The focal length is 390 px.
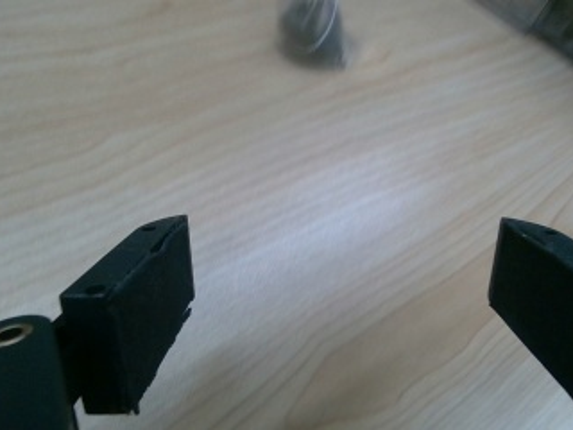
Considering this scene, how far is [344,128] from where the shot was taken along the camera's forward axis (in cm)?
18.0

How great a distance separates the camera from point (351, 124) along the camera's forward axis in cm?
18.2

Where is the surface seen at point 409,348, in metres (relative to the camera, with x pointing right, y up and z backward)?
(0.040, -0.043, -0.124)

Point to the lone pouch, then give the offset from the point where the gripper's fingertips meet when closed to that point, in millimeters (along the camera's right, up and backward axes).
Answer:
[314,33], offset (-1, 95, -74)

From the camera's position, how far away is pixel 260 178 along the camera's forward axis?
15.9 cm

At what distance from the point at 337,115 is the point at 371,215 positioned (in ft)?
0.19

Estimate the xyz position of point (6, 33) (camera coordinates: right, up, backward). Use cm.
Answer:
(-13.8, 9.0, -19.7)

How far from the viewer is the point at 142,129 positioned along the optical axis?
6.62 inches

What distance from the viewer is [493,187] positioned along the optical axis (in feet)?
0.55

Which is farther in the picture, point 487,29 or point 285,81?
point 487,29

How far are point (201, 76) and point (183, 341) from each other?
129 millimetres

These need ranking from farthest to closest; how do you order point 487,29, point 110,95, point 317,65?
point 487,29 > point 317,65 > point 110,95

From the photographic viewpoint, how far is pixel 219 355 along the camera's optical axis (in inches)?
4.66

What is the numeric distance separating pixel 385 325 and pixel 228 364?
52 millimetres

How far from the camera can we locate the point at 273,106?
184 mm

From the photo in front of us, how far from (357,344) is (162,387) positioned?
6.0 cm

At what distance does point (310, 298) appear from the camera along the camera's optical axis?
0.13 meters
